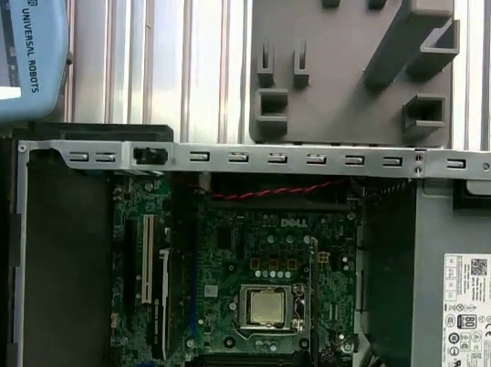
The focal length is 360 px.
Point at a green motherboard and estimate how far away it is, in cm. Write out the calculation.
Pixel: (214, 277)
Opposite edges: (112, 300), (353, 310)
Size in pixels = √((353 - 112)² + (310 - 300)²) = 241 px
Physical size ≈ 24.1 cm
Distance from the camera = focal length × physical size / size in pixels = 360 × 24.1 / 241 = 36.0 cm
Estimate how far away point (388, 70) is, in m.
0.339
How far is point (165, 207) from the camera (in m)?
0.357
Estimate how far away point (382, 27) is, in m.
0.371
